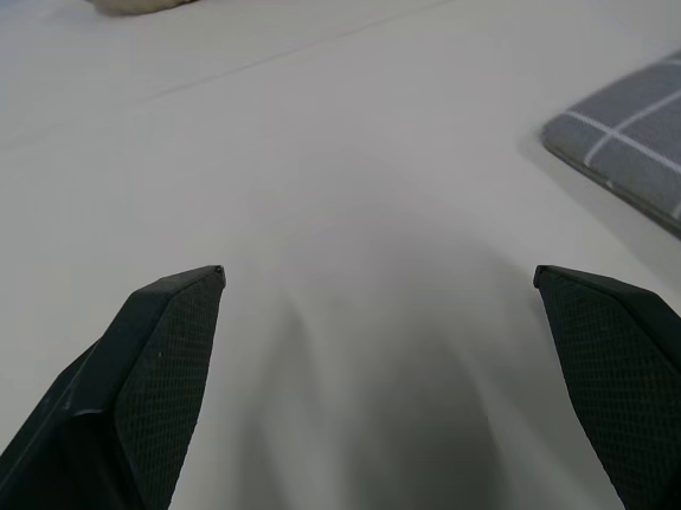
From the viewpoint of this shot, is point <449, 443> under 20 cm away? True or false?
true
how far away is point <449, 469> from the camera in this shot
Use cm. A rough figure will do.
11 cm
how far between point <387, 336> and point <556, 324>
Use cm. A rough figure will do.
5 cm
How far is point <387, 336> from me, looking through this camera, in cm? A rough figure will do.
13 cm
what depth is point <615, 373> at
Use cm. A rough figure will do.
7 cm
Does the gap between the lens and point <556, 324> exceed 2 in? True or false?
true
